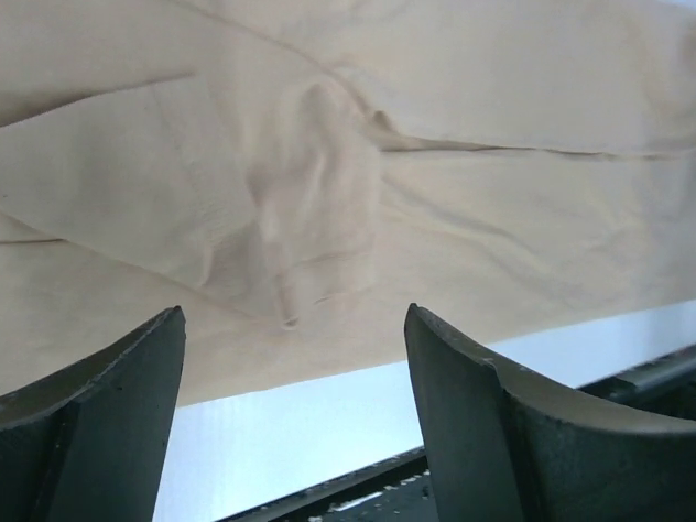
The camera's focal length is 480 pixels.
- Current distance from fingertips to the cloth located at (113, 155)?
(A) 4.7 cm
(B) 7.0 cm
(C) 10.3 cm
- C
